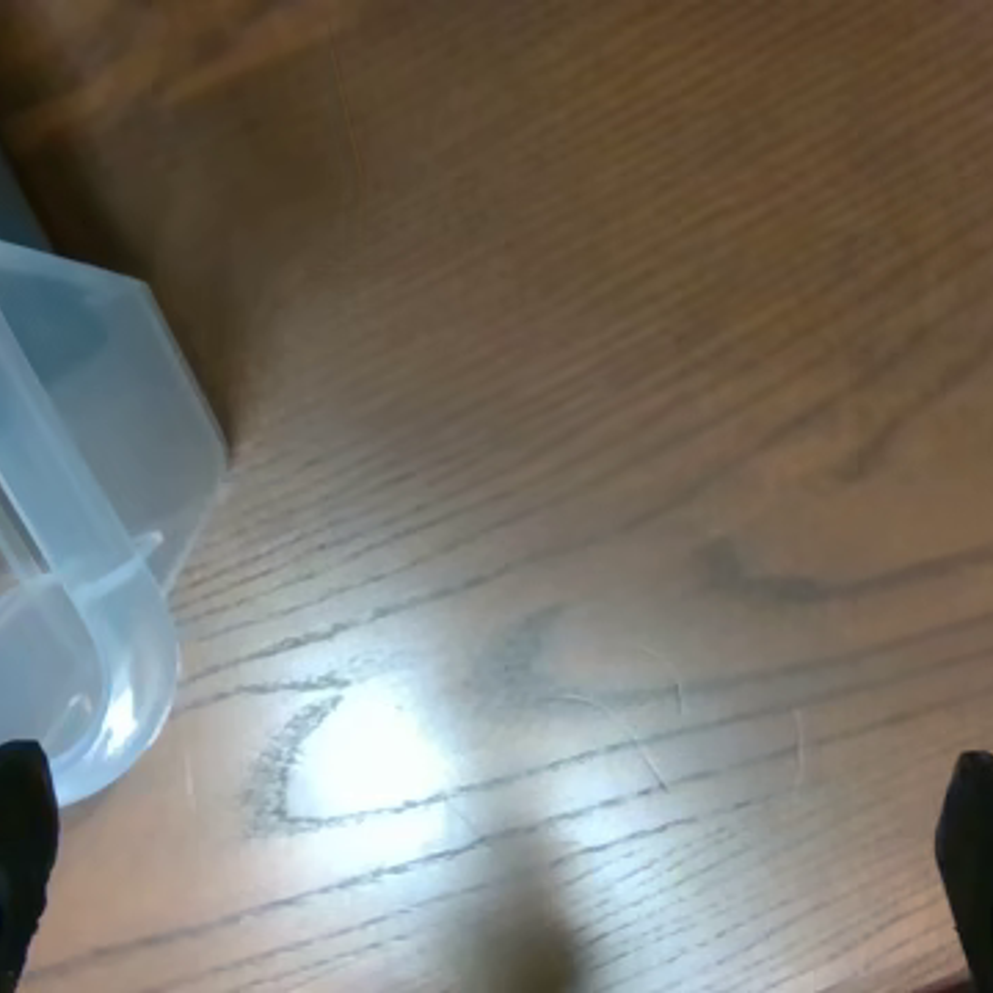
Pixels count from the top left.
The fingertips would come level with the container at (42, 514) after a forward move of 2.1 in.
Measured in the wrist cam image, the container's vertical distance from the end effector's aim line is 0.4 in up.
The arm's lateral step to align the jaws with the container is 2.8 in to the left.
